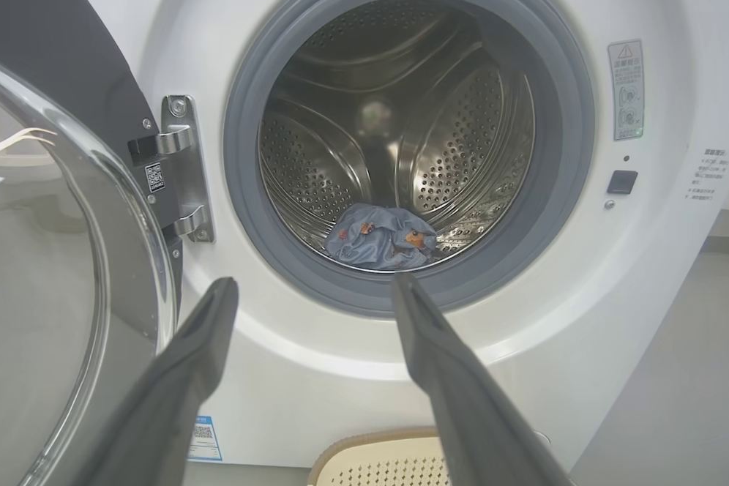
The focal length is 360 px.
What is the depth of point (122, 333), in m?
0.229
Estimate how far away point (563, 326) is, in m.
0.365
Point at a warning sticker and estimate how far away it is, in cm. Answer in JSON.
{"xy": [625, 51], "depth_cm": 26.7}
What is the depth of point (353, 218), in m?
0.511
